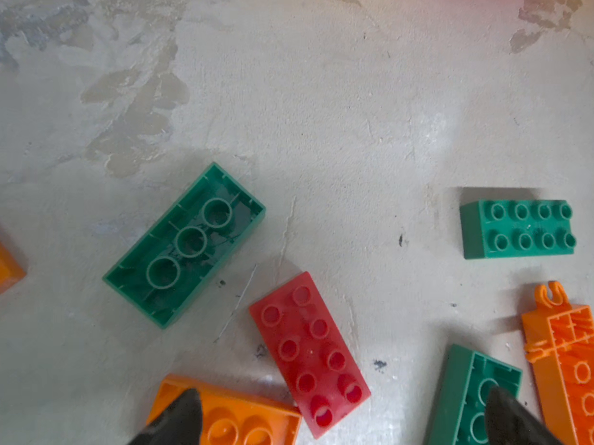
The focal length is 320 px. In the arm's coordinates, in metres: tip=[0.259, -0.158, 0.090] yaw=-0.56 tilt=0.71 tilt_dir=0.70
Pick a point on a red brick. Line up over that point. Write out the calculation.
Red brick: at (308, 352)
Spot straight below the gripper: (307, 359)
Error right in the picture ≈ 0.000 m
Error up in the picture ≈ 0.002 m
Picture right, in the arm's axes = (cos(yaw), sin(yaw)) = (cos(-0.56), sin(-0.56)) = (0.847, -0.531)
Picture up, in the arm's axes = (-sin(yaw), cos(yaw)) = (0.531, 0.847)
Move = error right · picture right + error up · picture up = 0.000 · (0.847, -0.531) + 0.002 · (0.531, 0.847) = (0.001, 0.002) m
Goal = tip + move = (0.259, -0.158) + (0.001, 0.002) = (0.260, -0.156) m
Length of the move = √(0.001² + 0.002²) = 0.002 m
Already lined up (within 0.02 m)? 0.002 < 0.02, so yes
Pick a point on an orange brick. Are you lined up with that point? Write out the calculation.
Orange brick: at (249, 437)
Spot straight below the gripper: (307, 359)
Error right in the picture ≈ -0.025 m
Error up in the picture ≈ -0.032 m
Picture right, in the arm's axes = (cos(yaw), sin(yaw)) = (cos(-0.56), sin(-0.56)) = (0.847, -0.531)
Picture up, in the arm's axes = (-sin(yaw), cos(yaw)) = (0.531, 0.847)
Move = error right · picture right + error up · picture up = -0.025 · (0.847, -0.531) + (-0.032) · (0.531, 0.847) = (-0.038, -0.014) m
Goal = tip + move = (0.259, -0.158) + (-0.038, -0.014) = (0.221, -0.172) m
Length of the move = √((-0.038)² + (-0.014)²) = 0.040 m
Lined up (within 0.02 m)? 0.040 ≥ 0.02, so no
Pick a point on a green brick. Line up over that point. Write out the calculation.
Green brick: at (463, 437)
Spot straight below the gripper: (307, 359)
Error right in the picture ≈ 0.081 m
Error up in the picture ≈ -0.040 m
Picture right, in the arm's axes = (cos(yaw), sin(yaw)) = (cos(-0.56), sin(-0.56)) = (0.847, -0.531)
Picture up, in the arm's axes = (-sin(yaw), cos(yaw)) = (0.531, 0.847)
Move = error right · picture right + error up · picture up = 0.081 · (0.847, -0.531) + (-0.040) · (0.531, 0.847) = (0.047, -0.077) m
Goal = tip + move = (0.259, -0.158) + (0.047, -0.077) = (0.306, -0.235) m
Length of the move = √(0.047² + (-0.077)²) = 0.090 m
Already lined up (within 0.02 m)? 0.090 ≥ 0.02, so no
